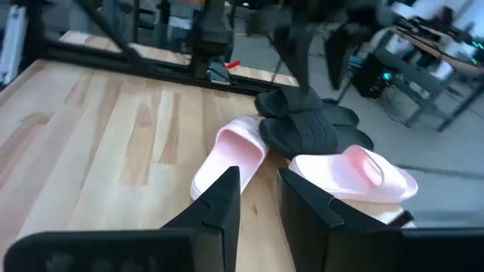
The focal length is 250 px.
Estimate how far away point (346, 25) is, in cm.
30.1
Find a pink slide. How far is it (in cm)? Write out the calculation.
Pixel: (240, 149)
Opposite edges: (210, 152), (253, 174)
Apparent size = sqrt((253 - 210)**2 + (174 - 152)**2) = 48 px
Actual size ~ 8.5 cm
Distance = focal length * actual size / apparent size = 250 * 8.5 / 48 = 44.3 cm
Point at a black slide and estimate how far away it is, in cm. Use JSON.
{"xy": [299, 134], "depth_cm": 45.2}
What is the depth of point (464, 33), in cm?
265.5
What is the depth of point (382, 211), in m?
0.428
